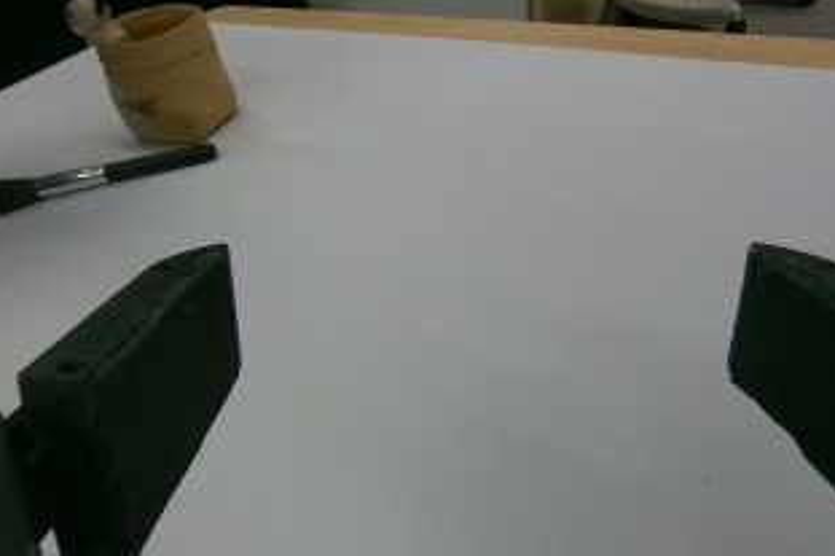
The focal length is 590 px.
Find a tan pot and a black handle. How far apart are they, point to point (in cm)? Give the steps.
Tan pot: pixel (170, 81), depth ≈ 38.4 cm
Black handle: pixel (197, 154), depth ≈ 38.6 cm
Gap across the image ≈ 5.1 cm
Depth gap = 38.6 − 38.4 = 0.2 cm
Distance = √(gap across the image² + depth gap²) = √(5.1² + 0.2²) = 5.1 cm
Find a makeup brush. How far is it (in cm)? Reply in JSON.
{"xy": [14, 194], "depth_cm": 37.4}
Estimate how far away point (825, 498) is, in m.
0.174
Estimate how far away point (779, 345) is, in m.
0.086
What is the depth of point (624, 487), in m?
0.186
